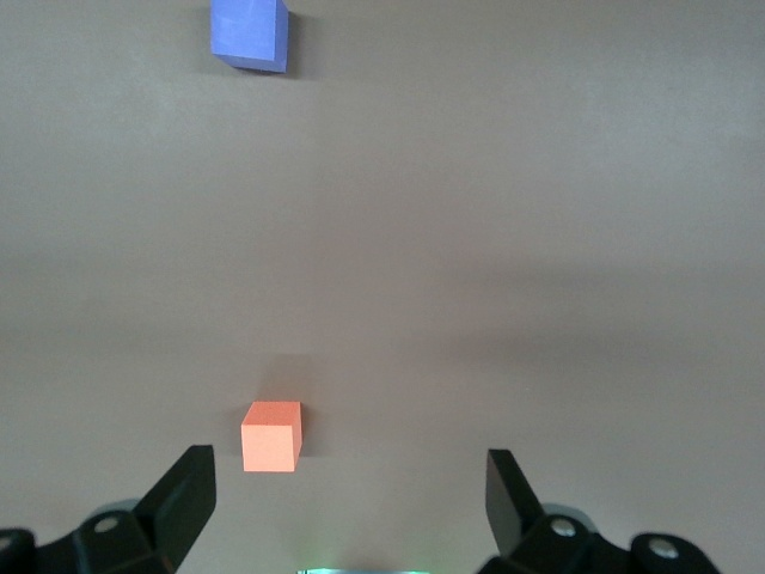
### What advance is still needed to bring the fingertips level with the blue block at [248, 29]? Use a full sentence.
Moving straight along its axis, the tool tip reaches the level of the blue block at [248, 29] after 29.8 centimeters.

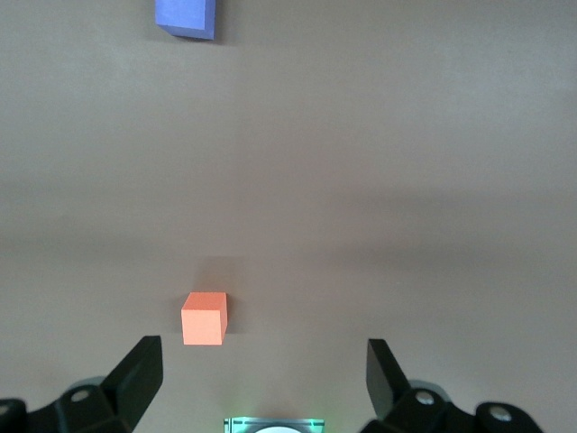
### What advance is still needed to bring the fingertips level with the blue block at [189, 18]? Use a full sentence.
Moving straight along its axis, the tool tip reaches the level of the blue block at [189, 18] after 29.0 centimeters.

